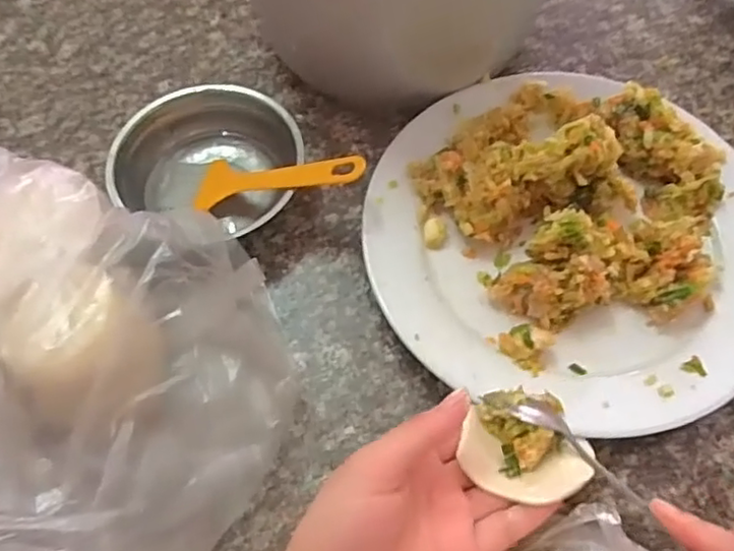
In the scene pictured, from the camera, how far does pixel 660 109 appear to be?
40.9 centimetres

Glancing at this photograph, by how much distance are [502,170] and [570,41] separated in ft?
0.614

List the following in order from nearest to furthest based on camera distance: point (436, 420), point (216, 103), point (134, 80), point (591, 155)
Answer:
point (436, 420), point (591, 155), point (216, 103), point (134, 80)

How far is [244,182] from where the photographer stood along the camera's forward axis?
1.366ft

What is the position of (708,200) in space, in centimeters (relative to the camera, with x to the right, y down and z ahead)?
(21.2, -4.6, 40.4)

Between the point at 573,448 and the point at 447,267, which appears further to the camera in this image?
the point at 447,267

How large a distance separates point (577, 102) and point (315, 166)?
0.611ft

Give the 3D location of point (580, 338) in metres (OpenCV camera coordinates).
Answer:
(0.124, 0.036, 0.377)

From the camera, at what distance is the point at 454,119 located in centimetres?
44.1

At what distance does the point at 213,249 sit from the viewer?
36.9 centimetres

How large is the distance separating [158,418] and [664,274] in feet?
0.944

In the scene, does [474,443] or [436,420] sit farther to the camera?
[474,443]

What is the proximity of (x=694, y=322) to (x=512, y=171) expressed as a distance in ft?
0.453

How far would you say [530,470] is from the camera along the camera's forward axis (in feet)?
1.028

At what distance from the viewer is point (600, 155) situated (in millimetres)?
377

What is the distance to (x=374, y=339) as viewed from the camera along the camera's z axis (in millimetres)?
392

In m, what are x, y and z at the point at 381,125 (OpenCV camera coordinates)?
(0.011, -0.108, 0.468)

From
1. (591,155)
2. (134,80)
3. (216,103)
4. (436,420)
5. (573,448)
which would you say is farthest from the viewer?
(134,80)

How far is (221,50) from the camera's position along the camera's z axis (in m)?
0.503

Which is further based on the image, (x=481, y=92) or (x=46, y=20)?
(x=46, y=20)

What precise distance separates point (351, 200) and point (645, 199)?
19.0cm

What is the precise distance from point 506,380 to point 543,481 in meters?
0.061

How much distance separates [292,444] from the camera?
1.191 ft
